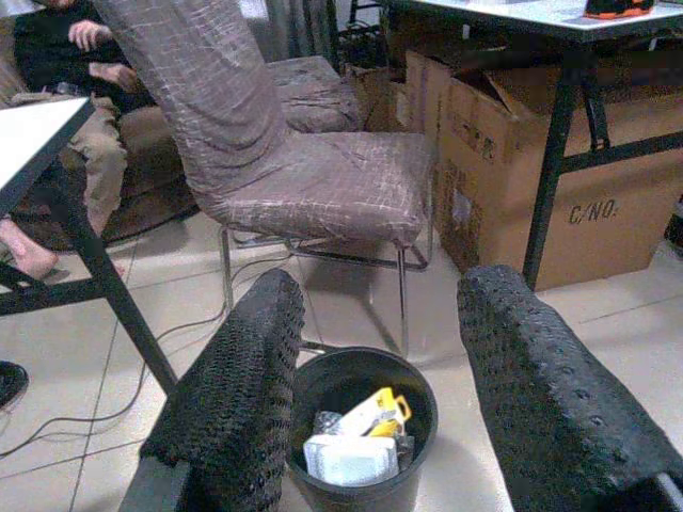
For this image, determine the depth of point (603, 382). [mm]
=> 60 millimetres
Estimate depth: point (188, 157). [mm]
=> 820 millimetres
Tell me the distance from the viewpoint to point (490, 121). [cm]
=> 92.7 centimetres
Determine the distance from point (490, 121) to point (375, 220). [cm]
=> 37.5 centimetres
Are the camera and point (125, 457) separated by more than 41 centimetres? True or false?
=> true
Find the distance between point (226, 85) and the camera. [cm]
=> 90.9 centimetres
